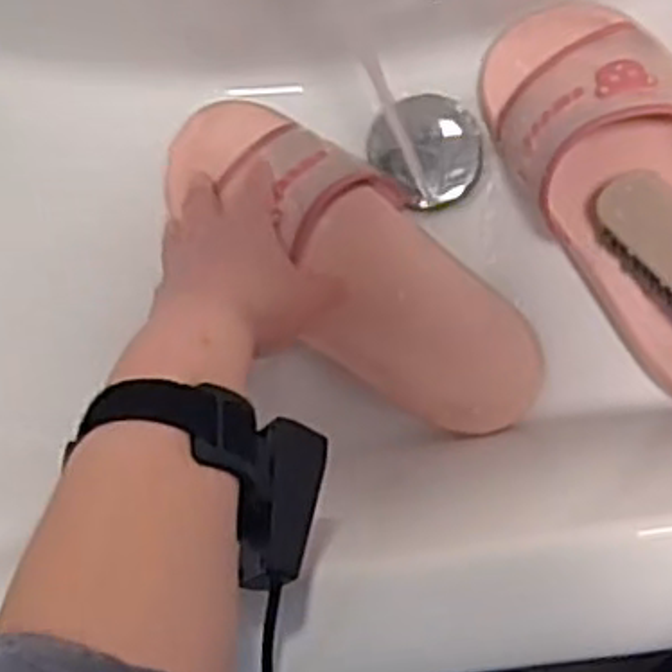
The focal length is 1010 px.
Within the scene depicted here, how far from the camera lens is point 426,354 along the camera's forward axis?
57.3cm

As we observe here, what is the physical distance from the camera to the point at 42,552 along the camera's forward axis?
341mm

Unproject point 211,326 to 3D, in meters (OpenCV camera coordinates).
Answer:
(-0.049, -0.003, 0.416)

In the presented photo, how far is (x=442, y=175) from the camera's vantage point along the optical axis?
64.6 centimetres

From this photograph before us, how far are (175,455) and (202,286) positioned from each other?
0.305 ft

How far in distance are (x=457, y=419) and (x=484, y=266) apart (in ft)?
0.342

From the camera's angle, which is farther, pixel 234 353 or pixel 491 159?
pixel 491 159

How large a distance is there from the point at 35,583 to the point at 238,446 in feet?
0.302

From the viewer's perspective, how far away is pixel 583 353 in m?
0.576

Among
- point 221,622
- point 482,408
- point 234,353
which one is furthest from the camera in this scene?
point 482,408

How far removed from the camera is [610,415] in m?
0.561

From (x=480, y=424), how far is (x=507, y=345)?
0.048m

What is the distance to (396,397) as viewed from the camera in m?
0.570

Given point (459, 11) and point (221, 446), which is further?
point (459, 11)

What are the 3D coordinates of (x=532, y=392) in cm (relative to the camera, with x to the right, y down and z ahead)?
(11.3, 3.2, 57.3)

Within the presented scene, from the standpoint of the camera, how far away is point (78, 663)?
0.956 ft

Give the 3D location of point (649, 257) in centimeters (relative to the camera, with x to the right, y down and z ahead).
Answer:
(15.9, -4.0, 50.8)

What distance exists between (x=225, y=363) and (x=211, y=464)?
5.0 cm

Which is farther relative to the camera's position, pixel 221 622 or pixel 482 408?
pixel 482 408

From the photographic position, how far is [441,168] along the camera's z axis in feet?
2.121

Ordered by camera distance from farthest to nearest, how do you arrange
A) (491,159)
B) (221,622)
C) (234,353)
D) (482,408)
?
(491,159), (482,408), (234,353), (221,622)

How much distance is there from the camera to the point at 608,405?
1.839 feet

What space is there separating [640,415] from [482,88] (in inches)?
8.87
